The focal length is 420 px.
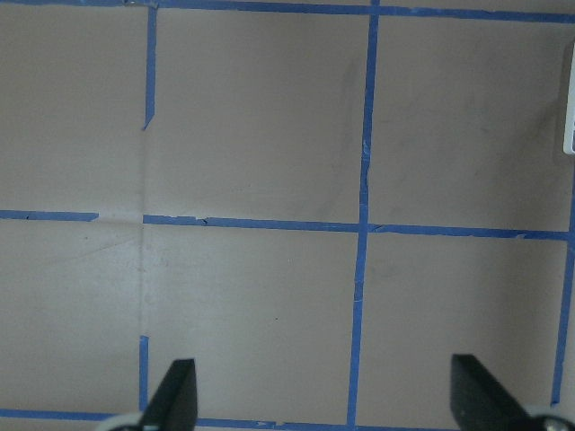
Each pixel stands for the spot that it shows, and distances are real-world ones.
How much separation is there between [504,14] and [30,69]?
0.53 meters

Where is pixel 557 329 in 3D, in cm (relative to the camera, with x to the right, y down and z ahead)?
(31.0, 13.2, 48.1)

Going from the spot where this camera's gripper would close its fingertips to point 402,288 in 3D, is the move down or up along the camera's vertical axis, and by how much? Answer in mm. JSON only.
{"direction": "down", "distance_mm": 26}

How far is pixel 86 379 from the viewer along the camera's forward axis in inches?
19.36

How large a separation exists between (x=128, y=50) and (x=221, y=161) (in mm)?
158

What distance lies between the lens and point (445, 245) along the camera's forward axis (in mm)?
474

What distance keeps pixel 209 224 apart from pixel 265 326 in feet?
0.44

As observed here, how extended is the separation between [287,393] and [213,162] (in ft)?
0.93

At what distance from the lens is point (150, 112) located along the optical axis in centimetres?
46.6

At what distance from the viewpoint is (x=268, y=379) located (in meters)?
0.49

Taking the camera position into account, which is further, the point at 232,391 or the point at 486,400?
the point at 232,391

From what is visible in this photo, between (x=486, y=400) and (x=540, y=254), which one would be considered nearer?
(x=486, y=400)

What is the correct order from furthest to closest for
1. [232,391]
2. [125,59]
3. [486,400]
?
[232,391], [125,59], [486,400]

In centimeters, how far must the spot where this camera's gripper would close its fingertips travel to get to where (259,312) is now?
33.1

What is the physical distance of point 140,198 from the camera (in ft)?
1.55

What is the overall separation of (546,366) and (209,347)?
1.290ft

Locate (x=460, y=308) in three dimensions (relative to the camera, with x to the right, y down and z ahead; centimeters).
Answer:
(19.6, 10.7, 48.0)

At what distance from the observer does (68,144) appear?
46.9 centimetres

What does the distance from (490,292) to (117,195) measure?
440 mm

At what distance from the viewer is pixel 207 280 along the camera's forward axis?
0.48 meters

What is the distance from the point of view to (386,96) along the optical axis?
0.46 m

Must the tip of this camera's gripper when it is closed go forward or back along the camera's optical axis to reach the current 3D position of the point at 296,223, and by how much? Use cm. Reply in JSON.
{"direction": "forward", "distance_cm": 31.4}

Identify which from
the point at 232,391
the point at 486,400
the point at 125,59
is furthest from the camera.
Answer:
the point at 232,391

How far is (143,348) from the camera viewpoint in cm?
48.8

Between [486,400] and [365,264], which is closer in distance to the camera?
[486,400]

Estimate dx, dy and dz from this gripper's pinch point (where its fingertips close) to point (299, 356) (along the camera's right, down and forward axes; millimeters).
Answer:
(0, 107, 327)

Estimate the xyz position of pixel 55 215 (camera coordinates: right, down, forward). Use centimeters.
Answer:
(-26.7, 0.0, 47.6)
